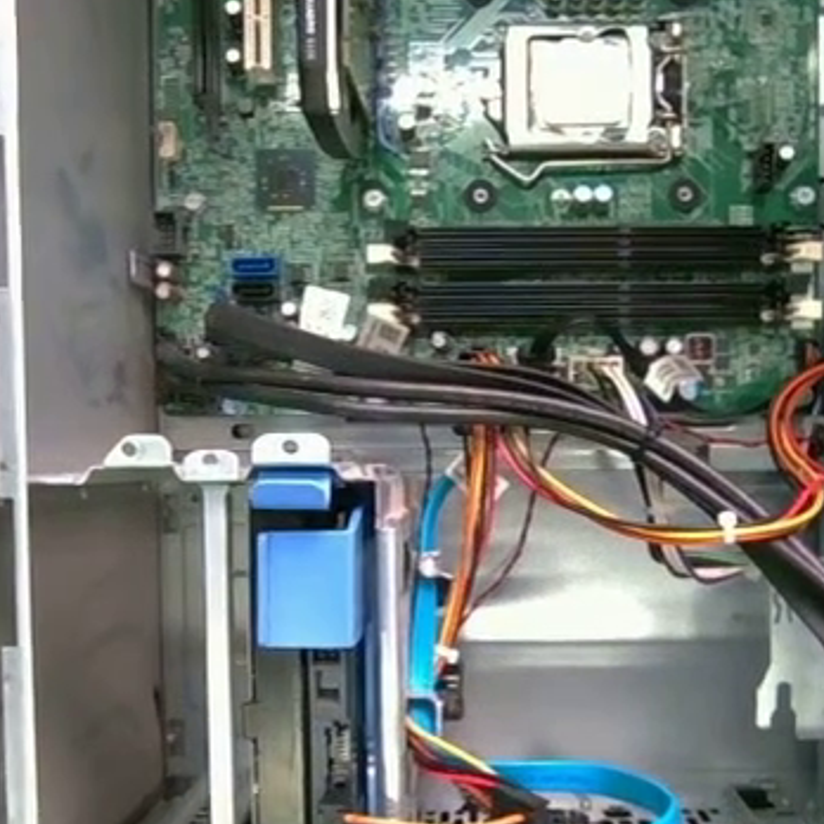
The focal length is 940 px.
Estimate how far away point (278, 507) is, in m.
0.207
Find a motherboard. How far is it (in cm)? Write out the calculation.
Pixel: (517, 140)
Opposite edges: (157, 168), (818, 168)
Size in the image = 818 - 157 = 661 px
Real size ≈ 24.5 cm
Distance = focal length × real size / size in the image = 940 × 24.5 / 661 = 34.8 cm
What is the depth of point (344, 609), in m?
0.211
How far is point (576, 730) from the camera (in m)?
0.372
